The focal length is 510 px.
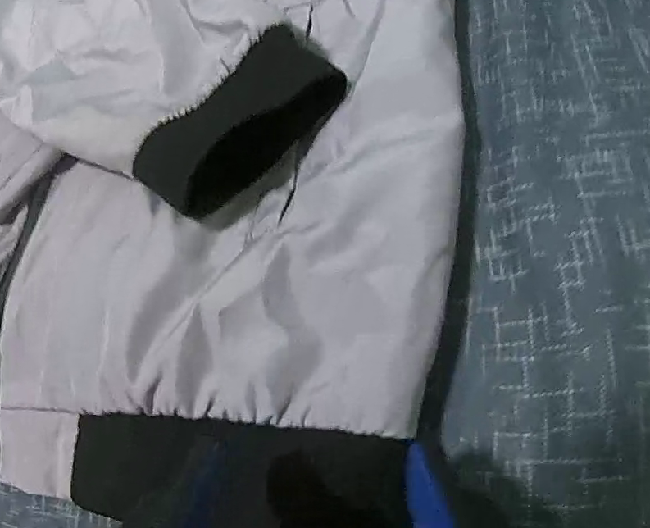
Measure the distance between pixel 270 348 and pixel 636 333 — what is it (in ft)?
0.403

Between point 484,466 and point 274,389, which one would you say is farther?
point 274,389

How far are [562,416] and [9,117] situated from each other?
352 mm

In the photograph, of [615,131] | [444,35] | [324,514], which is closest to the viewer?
[324,514]

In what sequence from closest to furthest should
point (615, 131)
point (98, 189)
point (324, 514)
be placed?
point (324, 514) → point (615, 131) → point (98, 189)

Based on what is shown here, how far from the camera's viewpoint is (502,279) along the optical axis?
16.2cm

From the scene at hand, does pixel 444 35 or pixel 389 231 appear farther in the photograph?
pixel 444 35

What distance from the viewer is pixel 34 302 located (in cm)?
21.4

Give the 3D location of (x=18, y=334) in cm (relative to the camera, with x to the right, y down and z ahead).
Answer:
(-14.9, 3.1, 21.1)

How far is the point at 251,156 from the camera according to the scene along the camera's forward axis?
0.195 m

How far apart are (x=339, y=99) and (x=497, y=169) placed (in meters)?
0.071

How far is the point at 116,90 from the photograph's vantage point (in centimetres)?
25.9

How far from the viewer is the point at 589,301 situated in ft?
0.482

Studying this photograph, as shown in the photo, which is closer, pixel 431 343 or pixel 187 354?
pixel 431 343

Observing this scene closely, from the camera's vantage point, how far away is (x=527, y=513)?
0.429 ft

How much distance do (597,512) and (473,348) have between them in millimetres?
67

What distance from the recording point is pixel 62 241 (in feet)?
0.756

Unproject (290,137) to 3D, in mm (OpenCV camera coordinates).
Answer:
(-14, -52, 201)

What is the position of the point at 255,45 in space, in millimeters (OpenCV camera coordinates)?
(-30, -96, 205)

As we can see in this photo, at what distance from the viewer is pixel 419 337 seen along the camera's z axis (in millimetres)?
151

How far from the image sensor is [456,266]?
170 mm

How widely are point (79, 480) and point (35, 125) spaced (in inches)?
7.78

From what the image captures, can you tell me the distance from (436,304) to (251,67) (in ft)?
0.401
